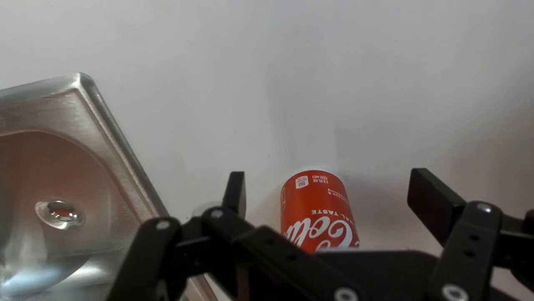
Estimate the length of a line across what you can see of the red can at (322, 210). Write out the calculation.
True size ≈ 5.5 cm
Edges: (280, 215), (350, 207)
Size in pixels = √((350 - 280)² + (215 - 207)²) = 70 px
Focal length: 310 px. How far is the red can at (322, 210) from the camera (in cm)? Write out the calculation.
Distance = focal length × true size / size in pixels = 310 × 5.5 / 70 = 24.4 cm
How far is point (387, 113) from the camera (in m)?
0.231
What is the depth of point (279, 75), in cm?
21.5
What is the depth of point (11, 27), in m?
0.200
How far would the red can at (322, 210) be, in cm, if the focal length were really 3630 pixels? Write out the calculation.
Distance = focal length × true size / size in pixels = 3630 × 5.5 / 70 = 285.2 cm
